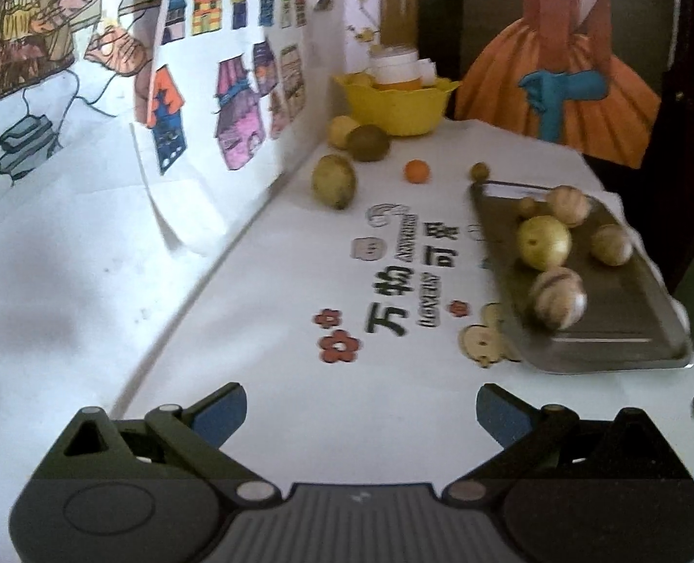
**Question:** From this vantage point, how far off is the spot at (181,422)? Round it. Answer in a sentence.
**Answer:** The camera is separated from the spot at (181,422) by 3 inches.

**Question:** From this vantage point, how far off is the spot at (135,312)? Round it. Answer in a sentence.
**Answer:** The camera is separated from the spot at (135,312) by 9 inches.

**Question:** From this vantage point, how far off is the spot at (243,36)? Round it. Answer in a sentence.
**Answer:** The camera is separated from the spot at (243,36) by 11 inches.

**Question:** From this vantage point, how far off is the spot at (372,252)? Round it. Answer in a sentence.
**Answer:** The camera is separated from the spot at (372,252) by 14 inches.

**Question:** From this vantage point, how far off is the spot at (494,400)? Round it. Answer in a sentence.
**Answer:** The camera is separated from the spot at (494,400) by 5 inches.

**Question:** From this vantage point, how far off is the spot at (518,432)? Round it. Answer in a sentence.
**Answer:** The camera is separated from the spot at (518,432) by 4 inches.

